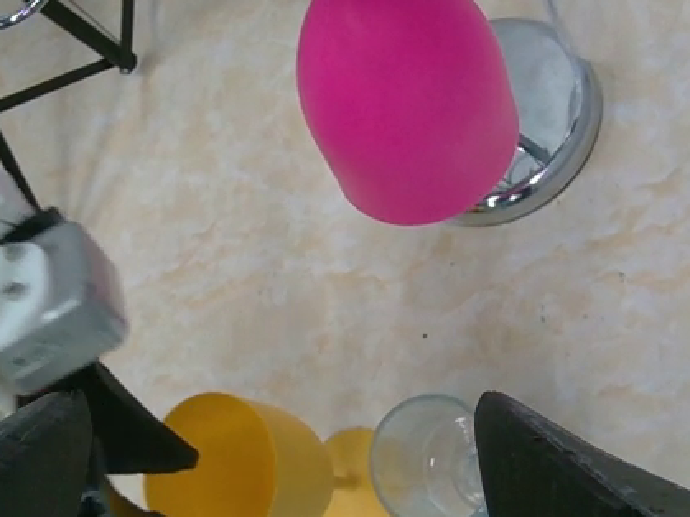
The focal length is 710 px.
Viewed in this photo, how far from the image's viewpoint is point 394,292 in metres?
0.509

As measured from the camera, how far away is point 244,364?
1.811ft

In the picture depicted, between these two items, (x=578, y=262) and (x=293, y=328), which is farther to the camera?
(x=293, y=328)

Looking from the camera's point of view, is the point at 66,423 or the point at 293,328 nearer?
the point at 66,423

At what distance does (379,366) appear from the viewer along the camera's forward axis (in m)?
0.498

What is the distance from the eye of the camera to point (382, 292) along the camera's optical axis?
51.3 cm

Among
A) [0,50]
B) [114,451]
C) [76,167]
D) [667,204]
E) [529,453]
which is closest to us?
[529,453]

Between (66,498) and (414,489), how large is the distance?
0.244 metres

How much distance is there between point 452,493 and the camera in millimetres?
338

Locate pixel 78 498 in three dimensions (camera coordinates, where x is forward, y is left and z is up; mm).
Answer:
(133, 52, -47)

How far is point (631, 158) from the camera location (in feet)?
1.510

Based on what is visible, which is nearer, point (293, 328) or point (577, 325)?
point (577, 325)

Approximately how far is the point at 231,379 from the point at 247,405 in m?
0.212

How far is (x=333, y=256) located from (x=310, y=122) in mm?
277

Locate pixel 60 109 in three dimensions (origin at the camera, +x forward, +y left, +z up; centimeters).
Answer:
(75.6, 30.7, 16.0)

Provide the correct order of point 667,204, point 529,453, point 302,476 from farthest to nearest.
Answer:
1. point 667,204
2. point 302,476
3. point 529,453

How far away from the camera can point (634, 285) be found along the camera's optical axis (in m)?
0.436

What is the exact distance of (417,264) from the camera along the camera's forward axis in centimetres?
50.7

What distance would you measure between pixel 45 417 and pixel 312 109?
0.169 m

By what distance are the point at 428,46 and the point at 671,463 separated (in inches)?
11.30

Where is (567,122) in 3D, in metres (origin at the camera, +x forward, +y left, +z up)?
(0.468, -0.140, 0.085)

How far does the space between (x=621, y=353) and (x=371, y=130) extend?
254mm

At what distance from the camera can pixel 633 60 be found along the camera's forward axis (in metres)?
0.478
